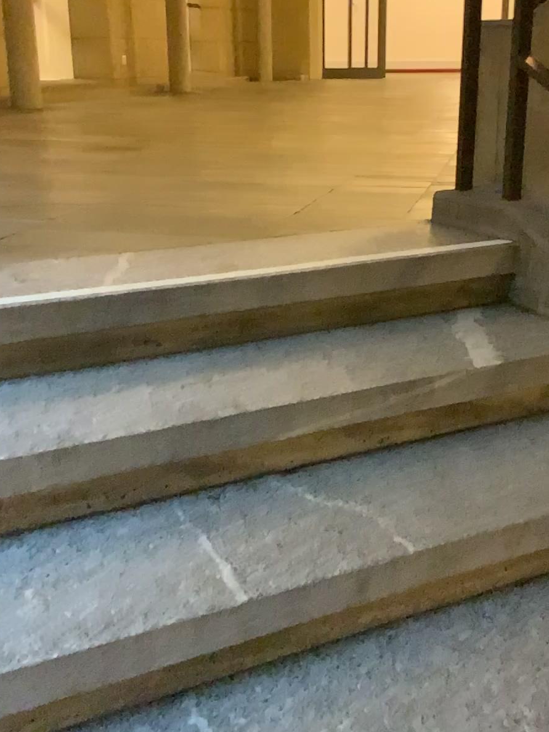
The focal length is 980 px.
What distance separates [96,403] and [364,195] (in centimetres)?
146

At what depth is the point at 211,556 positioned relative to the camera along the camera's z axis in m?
1.52

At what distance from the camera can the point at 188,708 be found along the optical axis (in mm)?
1411

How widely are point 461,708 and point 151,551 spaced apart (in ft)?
1.71

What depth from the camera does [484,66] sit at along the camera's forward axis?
260 cm

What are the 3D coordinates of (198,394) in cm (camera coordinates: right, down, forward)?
(-14, 5, 177)

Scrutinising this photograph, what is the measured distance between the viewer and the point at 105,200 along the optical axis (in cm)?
289

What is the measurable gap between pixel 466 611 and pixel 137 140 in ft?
9.90

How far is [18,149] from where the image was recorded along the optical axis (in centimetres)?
395

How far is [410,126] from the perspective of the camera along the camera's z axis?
432cm

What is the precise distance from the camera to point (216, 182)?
10.5 ft

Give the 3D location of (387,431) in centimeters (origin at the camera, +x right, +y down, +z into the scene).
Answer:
(22, 13, 189)

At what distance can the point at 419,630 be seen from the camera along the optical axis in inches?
62.4

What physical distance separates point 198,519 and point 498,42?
5.22 feet

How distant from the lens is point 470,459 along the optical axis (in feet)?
6.11

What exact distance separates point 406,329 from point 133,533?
82 cm

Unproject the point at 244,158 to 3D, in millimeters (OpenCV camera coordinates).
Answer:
(-113, -778, 3682)
